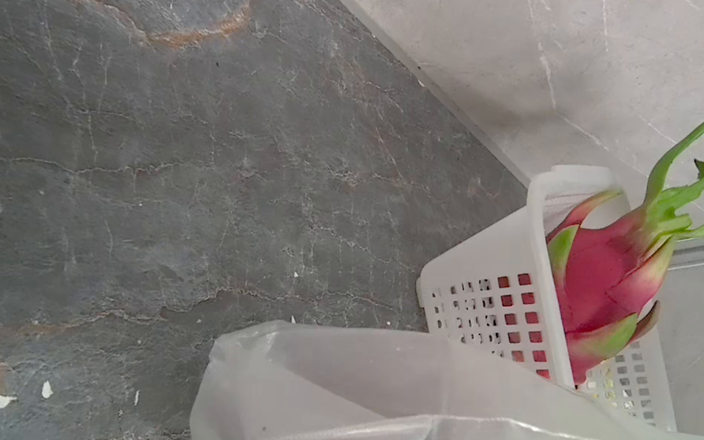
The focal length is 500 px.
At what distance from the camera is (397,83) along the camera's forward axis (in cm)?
40.6

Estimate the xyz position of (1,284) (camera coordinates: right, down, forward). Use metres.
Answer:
(-0.122, 0.022, 0.167)

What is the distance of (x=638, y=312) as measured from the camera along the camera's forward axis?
15.35 inches

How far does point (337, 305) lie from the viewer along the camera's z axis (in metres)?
0.297

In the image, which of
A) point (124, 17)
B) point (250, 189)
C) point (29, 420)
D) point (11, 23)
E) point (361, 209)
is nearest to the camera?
point (29, 420)

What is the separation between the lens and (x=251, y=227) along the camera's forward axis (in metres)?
0.259

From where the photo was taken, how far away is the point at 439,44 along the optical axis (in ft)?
1.497

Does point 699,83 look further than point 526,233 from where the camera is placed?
Yes

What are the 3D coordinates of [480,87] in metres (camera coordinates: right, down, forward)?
(0.123, -0.116, 0.504)

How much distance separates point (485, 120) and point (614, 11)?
135mm

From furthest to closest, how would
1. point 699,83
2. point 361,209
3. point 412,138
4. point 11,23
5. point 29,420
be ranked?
point 699,83 > point 412,138 > point 361,209 > point 11,23 > point 29,420

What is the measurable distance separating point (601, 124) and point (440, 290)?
32.5cm

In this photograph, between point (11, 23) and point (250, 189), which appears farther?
point (250, 189)

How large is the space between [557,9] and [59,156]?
38.2 centimetres

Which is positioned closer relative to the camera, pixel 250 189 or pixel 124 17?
pixel 124 17

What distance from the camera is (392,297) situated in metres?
0.342

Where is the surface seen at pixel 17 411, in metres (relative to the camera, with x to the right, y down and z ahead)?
(-0.115, 0.062, 0.159)

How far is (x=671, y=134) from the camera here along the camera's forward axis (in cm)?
56.8

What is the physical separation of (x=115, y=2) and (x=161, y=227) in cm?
9.5

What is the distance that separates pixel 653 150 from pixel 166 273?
1.891 ft

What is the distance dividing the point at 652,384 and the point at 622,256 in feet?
0.419

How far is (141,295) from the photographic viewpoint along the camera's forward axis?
0.669 feet

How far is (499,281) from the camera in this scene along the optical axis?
29.6 cm
